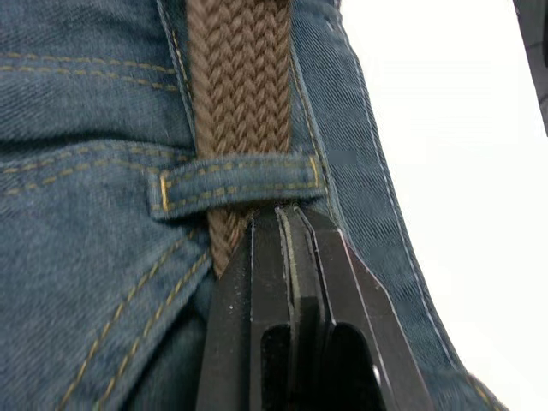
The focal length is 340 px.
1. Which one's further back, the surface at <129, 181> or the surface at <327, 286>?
I think the surface at <129, 181>.
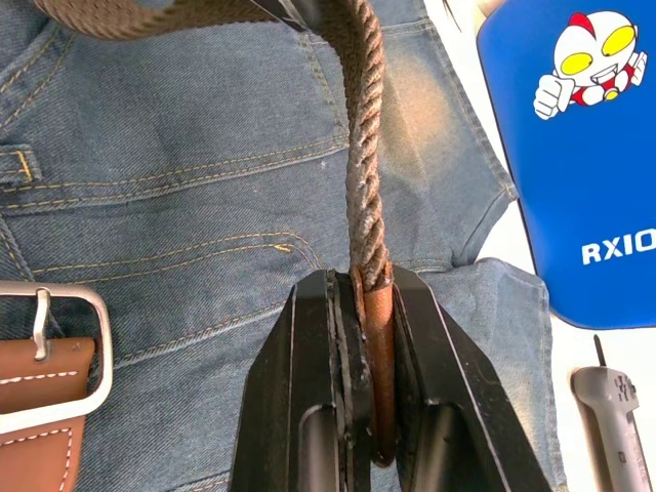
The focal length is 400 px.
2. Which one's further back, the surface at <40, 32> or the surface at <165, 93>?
I think the surface at <165, 93>.
